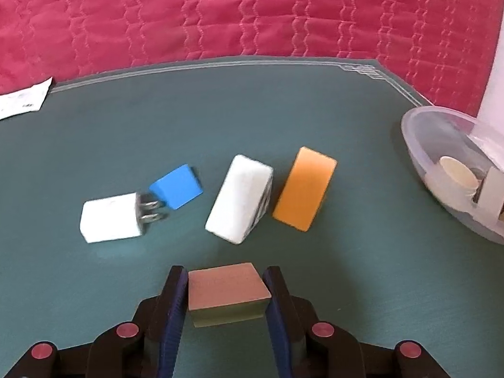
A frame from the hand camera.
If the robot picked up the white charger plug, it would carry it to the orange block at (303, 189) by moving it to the right in the frame.
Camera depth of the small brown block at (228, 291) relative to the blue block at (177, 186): closer.
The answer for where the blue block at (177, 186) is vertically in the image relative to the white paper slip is down.
